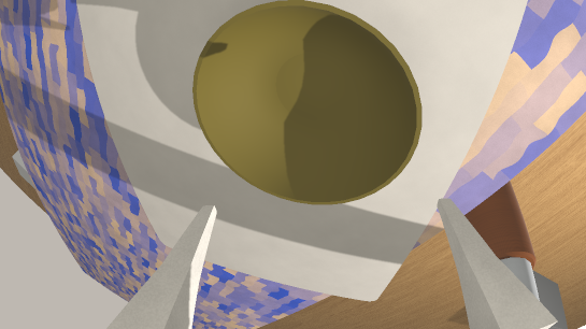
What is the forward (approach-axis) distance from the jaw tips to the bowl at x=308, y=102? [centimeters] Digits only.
11.1
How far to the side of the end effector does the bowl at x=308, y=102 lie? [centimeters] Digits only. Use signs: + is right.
-1.1
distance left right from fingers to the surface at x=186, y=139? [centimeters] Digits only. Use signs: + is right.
-13.3
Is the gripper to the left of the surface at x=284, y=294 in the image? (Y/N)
N.
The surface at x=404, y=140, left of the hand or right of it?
right
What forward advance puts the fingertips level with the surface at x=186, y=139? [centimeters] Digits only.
14.3
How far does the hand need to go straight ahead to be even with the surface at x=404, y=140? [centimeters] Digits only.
6.5
